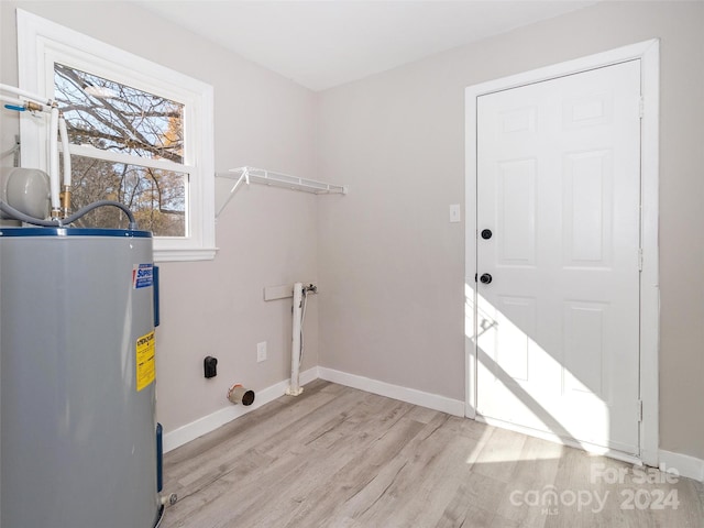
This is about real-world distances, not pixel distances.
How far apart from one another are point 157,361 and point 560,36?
9.44 ft

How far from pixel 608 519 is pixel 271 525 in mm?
1406

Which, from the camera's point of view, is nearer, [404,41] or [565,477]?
[565,477]

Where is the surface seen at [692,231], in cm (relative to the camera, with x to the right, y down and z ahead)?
(163, -16, 179)

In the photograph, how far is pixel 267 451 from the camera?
6.81 ft

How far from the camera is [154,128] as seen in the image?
2146mm

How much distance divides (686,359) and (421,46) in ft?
7.52

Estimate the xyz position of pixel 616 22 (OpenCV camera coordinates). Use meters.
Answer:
(1.37, -1.25, 1.93)

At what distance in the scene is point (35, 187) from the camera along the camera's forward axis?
145 centimetres

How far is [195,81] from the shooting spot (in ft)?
7.31

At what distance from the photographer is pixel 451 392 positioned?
99.3 inches

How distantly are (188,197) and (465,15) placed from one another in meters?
1.93

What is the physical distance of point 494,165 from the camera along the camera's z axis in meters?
2.31

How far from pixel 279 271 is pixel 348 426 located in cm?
120

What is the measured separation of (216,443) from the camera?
217 cm

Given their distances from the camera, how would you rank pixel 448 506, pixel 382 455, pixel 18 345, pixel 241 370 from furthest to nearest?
pixel 241 370, pixel 382 455, pixel 448 506, pixel 18 345

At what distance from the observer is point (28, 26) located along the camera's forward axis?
5.25 feet

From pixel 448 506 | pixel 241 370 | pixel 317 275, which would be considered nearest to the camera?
pixel 448 506

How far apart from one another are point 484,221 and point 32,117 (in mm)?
2370

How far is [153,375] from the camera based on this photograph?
1.46m

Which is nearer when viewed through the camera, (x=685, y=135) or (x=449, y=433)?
(x=685, y=135)

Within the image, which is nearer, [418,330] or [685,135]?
[685,135]

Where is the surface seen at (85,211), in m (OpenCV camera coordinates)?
(-0.99, -0.19, 1.39)
